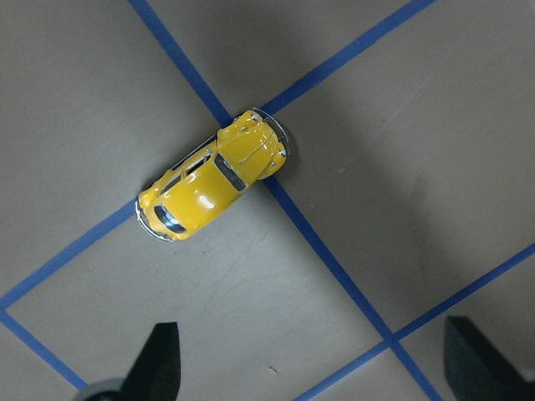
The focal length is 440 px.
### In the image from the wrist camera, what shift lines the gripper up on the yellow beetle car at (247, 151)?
left: 3 centimeters; up: 6 centimeters

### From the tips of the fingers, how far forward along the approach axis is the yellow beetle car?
approximately 15 centimeters

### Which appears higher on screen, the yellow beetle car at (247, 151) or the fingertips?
the yellow beetle car at (247, 151)

